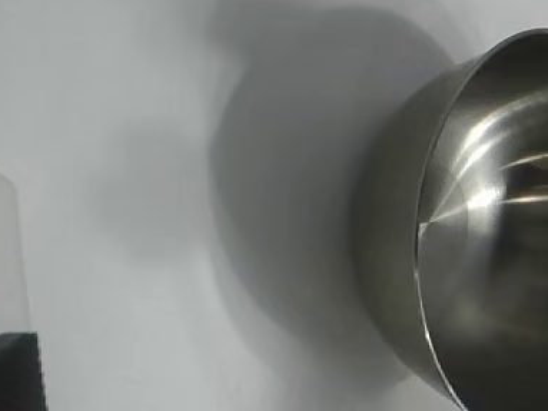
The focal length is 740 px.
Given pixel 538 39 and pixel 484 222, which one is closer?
pixel 538 39

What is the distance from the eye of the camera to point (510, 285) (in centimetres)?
48.3

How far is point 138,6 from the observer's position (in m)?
0.366

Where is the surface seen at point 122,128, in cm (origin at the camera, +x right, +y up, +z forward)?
(-7.3, 3.7, 36.3)

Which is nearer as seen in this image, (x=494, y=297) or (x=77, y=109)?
(x=77, y=109)

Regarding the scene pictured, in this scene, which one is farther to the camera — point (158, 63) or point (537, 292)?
point (537, 292)

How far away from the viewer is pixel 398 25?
0.477 meters

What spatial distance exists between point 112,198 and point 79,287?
0.045m

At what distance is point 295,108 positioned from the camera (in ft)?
1.403

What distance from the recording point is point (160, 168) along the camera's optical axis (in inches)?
14.82

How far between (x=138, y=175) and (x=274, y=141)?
0.086 metres

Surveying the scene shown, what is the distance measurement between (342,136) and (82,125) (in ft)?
0.542

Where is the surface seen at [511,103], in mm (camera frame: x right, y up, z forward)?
(150, 64, 461)

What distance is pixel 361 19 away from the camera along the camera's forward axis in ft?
1.500

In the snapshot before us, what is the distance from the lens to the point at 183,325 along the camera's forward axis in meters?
0.387

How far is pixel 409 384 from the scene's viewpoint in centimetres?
49.4

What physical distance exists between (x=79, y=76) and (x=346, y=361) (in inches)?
9.18

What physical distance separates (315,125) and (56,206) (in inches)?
6.37

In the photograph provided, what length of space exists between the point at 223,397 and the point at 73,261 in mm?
115

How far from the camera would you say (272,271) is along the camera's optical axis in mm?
420

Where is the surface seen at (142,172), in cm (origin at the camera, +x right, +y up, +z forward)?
(-6.5, 1.6, 37.0)
